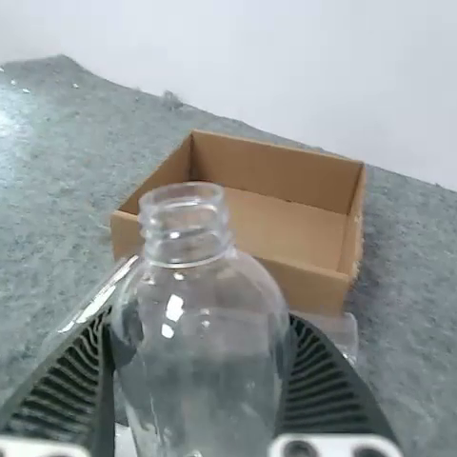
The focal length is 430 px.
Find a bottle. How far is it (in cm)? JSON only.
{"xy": [199, 327], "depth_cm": 10.3}
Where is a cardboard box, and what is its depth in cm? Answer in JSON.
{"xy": [294, 199], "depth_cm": 42.0}
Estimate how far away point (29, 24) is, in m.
0.73
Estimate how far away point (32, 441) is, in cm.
7.6
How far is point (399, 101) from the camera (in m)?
0.46
